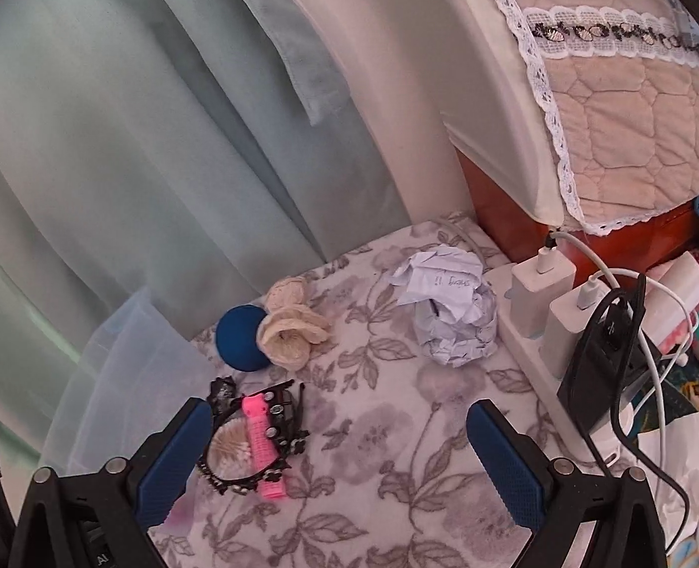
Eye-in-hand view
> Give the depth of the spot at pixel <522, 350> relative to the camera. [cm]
approximately 19.5 centimetres
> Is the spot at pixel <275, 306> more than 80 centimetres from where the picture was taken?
no
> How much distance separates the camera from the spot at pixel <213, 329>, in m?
approximately 0.473 metres
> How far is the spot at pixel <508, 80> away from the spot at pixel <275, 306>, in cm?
approximately 29.6 centimetres
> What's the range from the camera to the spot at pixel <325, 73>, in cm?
approximately 24.3 centimetres
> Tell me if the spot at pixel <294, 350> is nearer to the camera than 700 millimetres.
yes
